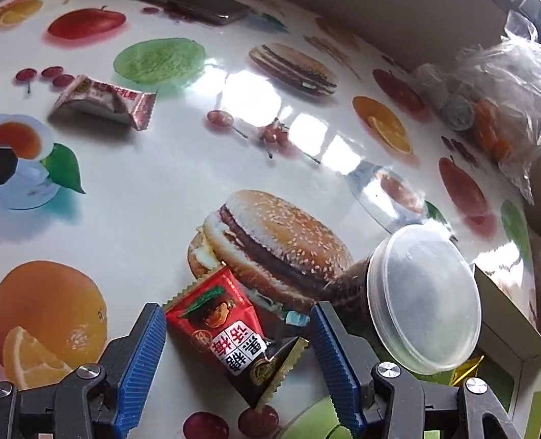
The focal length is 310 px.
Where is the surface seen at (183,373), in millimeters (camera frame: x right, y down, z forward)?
(-38, 70, 126)

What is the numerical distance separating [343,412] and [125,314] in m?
0.104

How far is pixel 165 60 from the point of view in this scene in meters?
0.234

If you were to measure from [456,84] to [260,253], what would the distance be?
1.230ft

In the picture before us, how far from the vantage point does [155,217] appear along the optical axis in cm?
16.0

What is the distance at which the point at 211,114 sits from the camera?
215 mm

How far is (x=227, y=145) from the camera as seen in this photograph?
20.4cm

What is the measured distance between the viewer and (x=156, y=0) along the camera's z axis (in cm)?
29.4

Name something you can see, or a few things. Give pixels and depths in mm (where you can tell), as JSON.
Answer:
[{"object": "red triangular snack packet", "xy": [231, 328], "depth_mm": 129}, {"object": "green snack box", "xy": [511, 339]}, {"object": "clear-lidded dark jar", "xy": [414, 293]}]

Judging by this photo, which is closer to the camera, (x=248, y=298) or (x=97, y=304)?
(x=97, y=304)

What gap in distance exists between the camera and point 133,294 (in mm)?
135

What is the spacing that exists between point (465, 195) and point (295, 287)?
24.0 centimetres

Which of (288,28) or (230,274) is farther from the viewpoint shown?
(288,28)

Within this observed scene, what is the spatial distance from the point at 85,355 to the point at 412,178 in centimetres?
27.7

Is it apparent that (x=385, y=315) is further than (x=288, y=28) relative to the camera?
No

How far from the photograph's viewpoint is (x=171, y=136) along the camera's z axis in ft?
0.631

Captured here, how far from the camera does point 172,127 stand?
0.643 ft

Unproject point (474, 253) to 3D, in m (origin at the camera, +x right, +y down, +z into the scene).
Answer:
(0.191, 0.029, 0.246)
